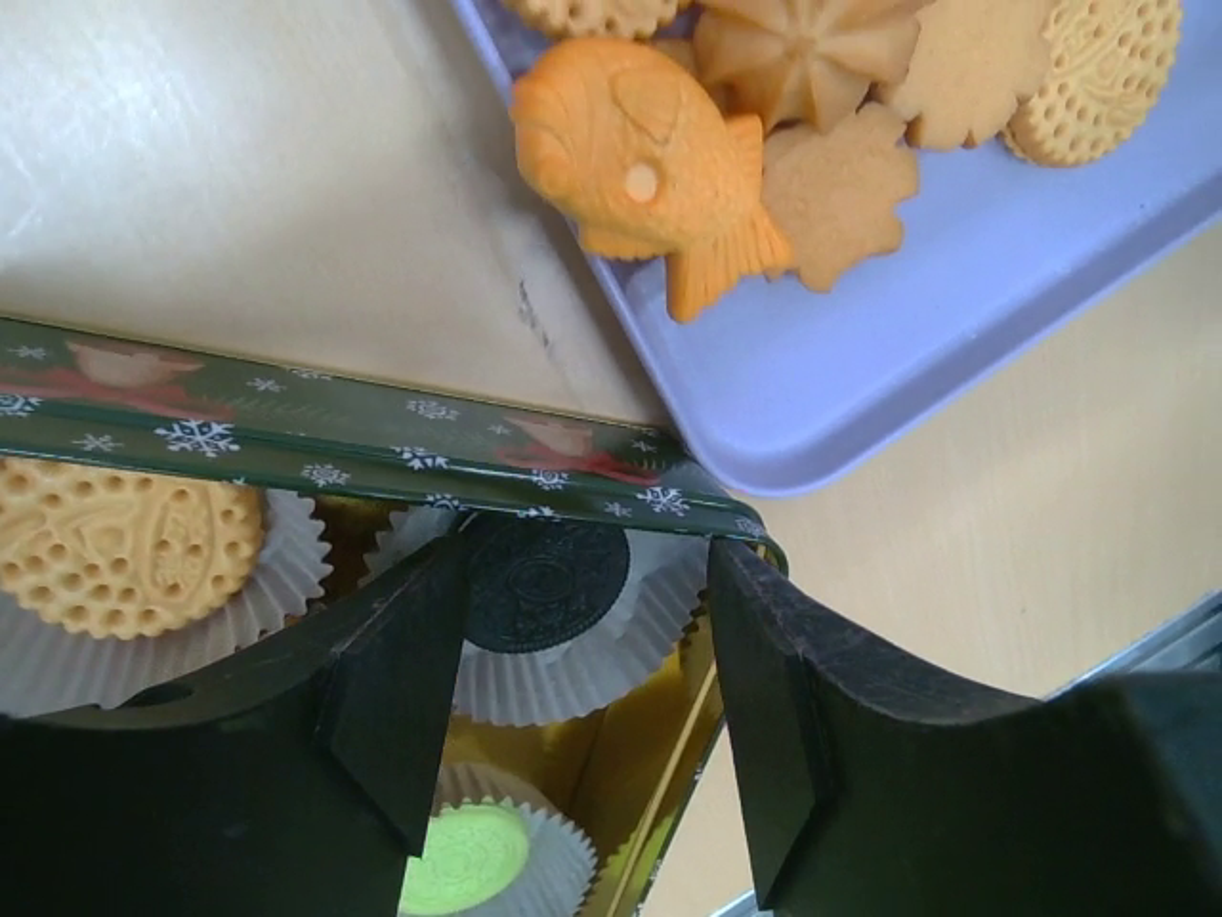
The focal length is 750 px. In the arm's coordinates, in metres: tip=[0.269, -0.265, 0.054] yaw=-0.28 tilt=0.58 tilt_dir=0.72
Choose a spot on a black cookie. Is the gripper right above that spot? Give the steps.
Black cookie: at (545, 583)
Spot straight below the gripper: (573, 528)
Gap right in the image ≈ -0.006 m
Gap up in the image ≈ -0.013 m
Image right, in the arm's axes = (cos(yaw), sin(yaw)) = (cos(-0.28), sin(-0.28)) = (0.961, -0.276)
Image up, in the arm's axes = (-sin(yaw), cos(yaw)) = (0.276, 0.961)
Move = gap right × image right + gap up × image up = -0.006 × (0.961, -0.276) + (-0.013) × (0.276, 0.961) = (-0.009, -0.011) m
Goal = tip + move = (0.269, -0.265) + (-0.009, -0.011) = (0.260, -0.276) m
Distance to move = √((-0.009)² + (-0.011)²) = 0.014 m
Lined up (within 0.02 m)? 0.014 < 0.02, so yes
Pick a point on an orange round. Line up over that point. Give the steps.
Orange round: at (115, 545)
Spot straight below the gripper: (573, 528)
Gap right in the image ≈ -0.084 m
Gap up in the image ≈ 0.010 m, after correcting for the viewing angle (in raw pixels, the point is below the landing spot)
Image right, in the arm's axes = (cos(yaw), sin(yaw)) = (cos(-0.28), sin(-0.28)) = (0.961, -0.276)
Image up, in the arm's axes = (-sin(yaw), cos(yaw)) = (0.276, 0.961)
Move = gap right × image right + gap up × image up = -0.084 × (0.961, -0.276) + 0.010 × (0.276, 0.961) = (-0.078, 0.033) m
Goal = tip + move = (0.269, -0.265) + (-0.078, 0.033) = (0.191, -0.232) m
Distance to move = √((-0.078)² + 0.033²) = 0.085 m
Lined up before moving (within 0.02 m)? 0.085 ≥ 0.02, so no
